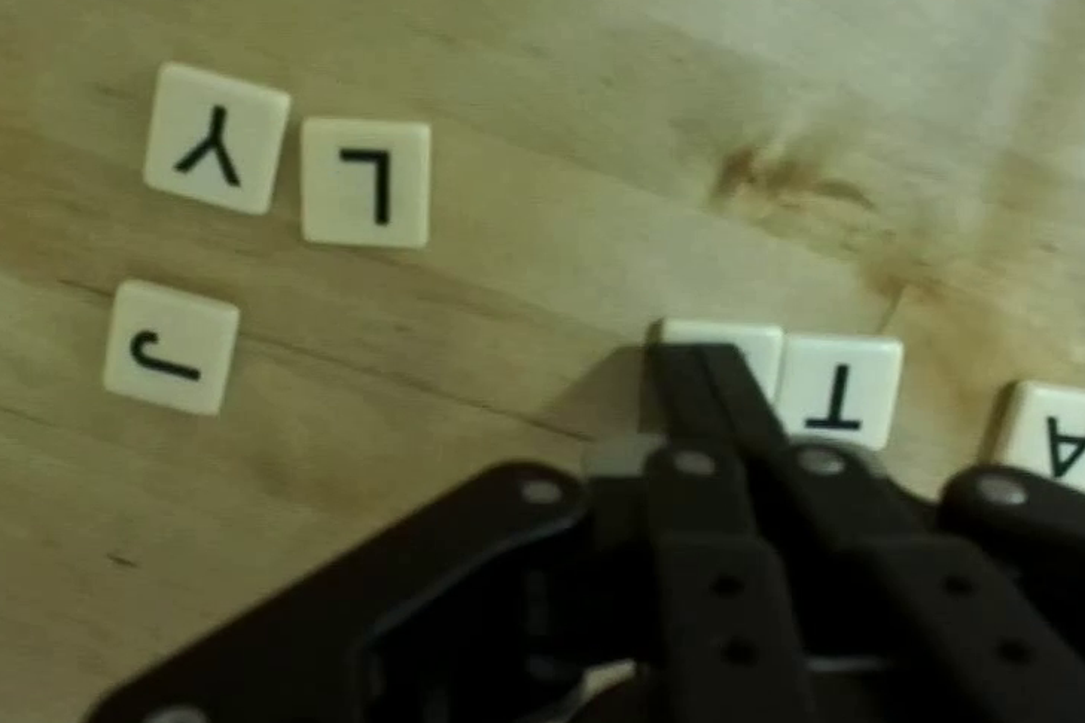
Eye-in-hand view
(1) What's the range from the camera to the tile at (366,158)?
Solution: roughly 6.3in
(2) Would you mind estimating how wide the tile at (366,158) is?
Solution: roughly 0.7in
